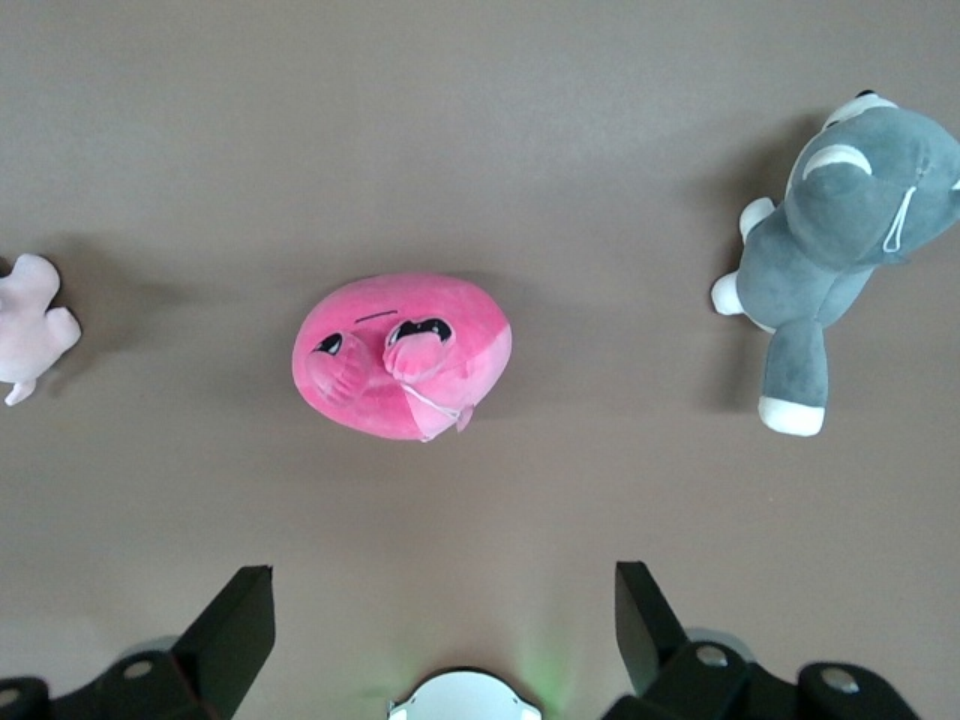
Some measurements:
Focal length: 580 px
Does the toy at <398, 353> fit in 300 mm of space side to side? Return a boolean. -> True
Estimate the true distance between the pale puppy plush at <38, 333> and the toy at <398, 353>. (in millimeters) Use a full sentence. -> From the pale puppy plush at <38, 333> to the toy at <398, 353> it is 392 mm.
